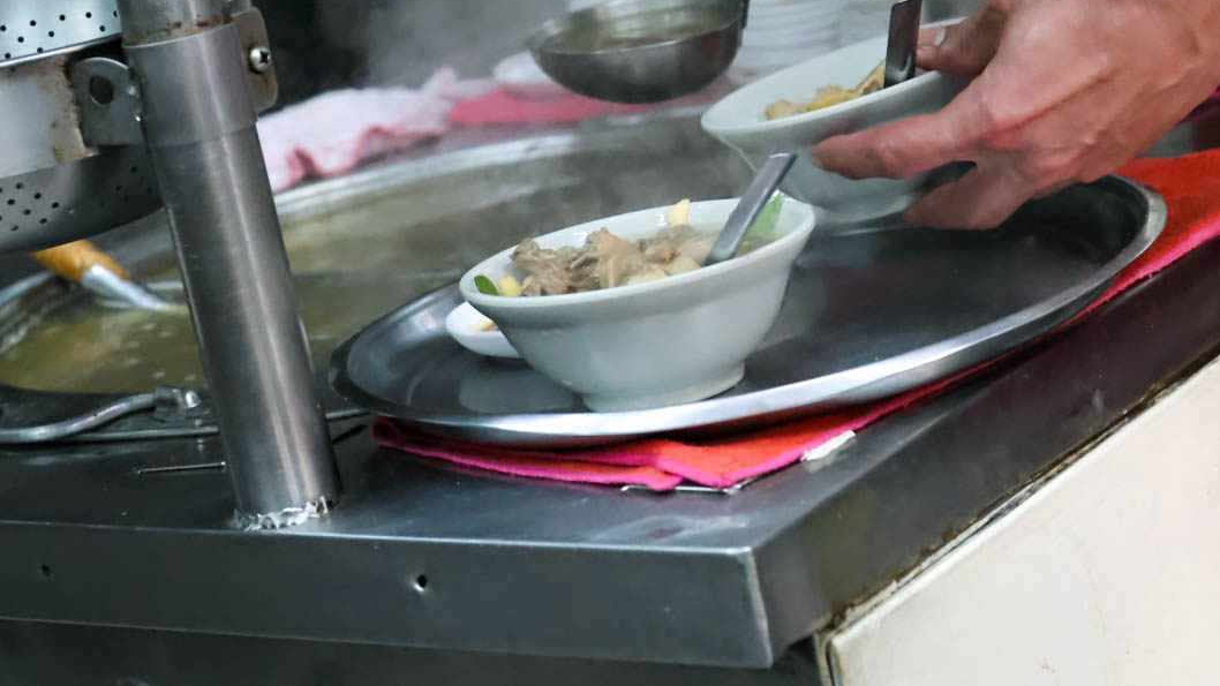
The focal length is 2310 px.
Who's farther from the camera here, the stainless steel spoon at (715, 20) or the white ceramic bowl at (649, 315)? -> stainless steel spoon
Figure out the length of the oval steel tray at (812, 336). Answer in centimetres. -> 35.1
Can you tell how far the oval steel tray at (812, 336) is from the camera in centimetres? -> 97.7
